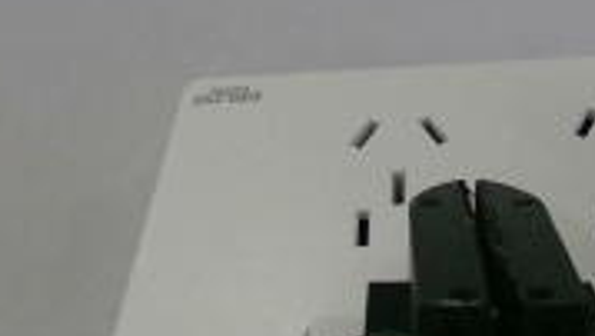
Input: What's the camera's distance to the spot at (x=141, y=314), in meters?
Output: Estimated at 0.127 meters.
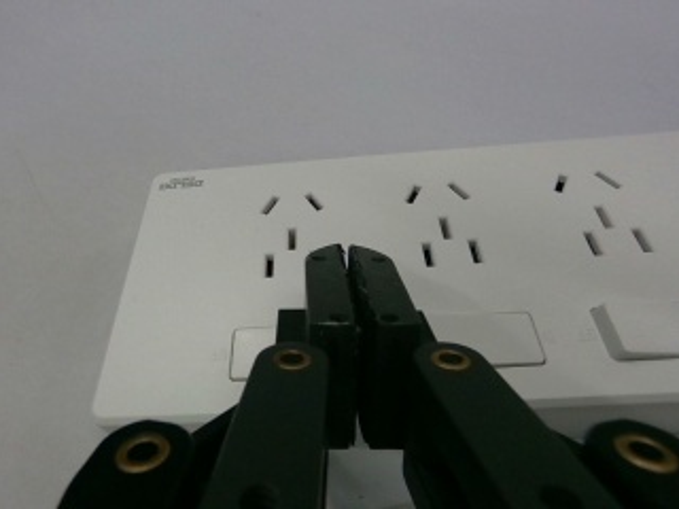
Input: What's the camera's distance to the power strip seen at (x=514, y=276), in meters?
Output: Estimated at 0.122 meters.
